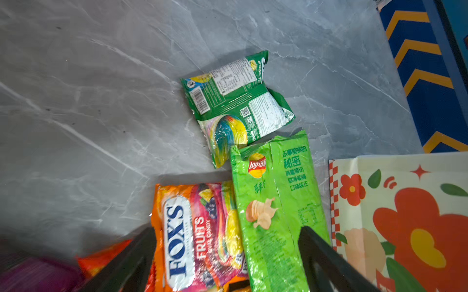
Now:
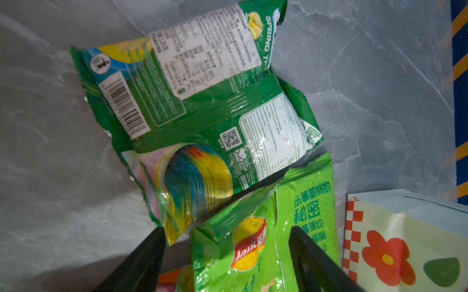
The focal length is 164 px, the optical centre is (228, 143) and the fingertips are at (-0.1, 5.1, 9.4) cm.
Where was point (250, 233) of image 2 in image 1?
[256, 159]
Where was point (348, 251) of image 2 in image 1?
[332, 197]
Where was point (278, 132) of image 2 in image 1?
[267, 109]
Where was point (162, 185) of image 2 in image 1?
[213, 136]
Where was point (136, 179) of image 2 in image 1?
[203, 132]
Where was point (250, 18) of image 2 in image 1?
[250, 62]
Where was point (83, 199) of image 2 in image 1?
[178, 143]
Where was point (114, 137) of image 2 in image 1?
[195, 113]
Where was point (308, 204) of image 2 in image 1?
[292, 157]
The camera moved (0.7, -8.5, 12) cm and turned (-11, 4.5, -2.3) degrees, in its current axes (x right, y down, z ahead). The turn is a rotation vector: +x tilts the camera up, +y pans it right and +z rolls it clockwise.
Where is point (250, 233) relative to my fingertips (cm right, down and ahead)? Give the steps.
Match in image 1: (256, 159)
Lens distortion: small
Corrected for the turn = (256, 159) rotated by (11, -4.5, 2.3) degrees = (243, 128)
Parallax in y = 128 − 233 = -105 px
Pixels from centre = 128 − 143 = -15 px
Depth = (focal length × move down − pixels from centre × move ahead) ÷ parallax = (164 × (-8.5) − (-15) × 12) ÷ (-105) = (-1394 − (-180)) ÷ (-105) = -1214 ÷ (-105) = 11.6 cm
Right of the camera ≈ 1.5 cm
Down from the camera ≈ 6.1 cm
From the fingertips = (right, down, depth) − fingertips = (1.5, 6.1, 11.6) − (-0.1, 5.1, 9.4) = (1.6, 1.0, 2.2) cm
Would the fingertips close on that exact spot? maybe
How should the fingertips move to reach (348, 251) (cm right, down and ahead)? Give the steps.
Match in image 1: (332, 197)
Lens distortion: small
Corrected for the turn = (332, 197) rotated by (11, -4.5, 2.3) degrees = (309, 166)
Parallax in y = 166 − 251 = -85 px
Pixels from centre = 166 − 143 = 23 px
Depth = (focal length × move down − pixels from centre × move ahead) ÷ parallax = (164 × (-8.5) − 23 × 12) ÷ (-85) = (-1394 − 276) ÷ (-85) = -1670 ÷ (-85) = 19.6 cm
Right of the camera ≈ 14.4 cm
Down from the camera ≈ 12.2 cm
From the fingertips = (right, down, depth) − fingertips = (14.4, 12.2, 19.6) − (-0.1, 5.1, 9.4) = (14.5, 7.1, 10.2) cm
Would the fingertips close on that exact spot? no
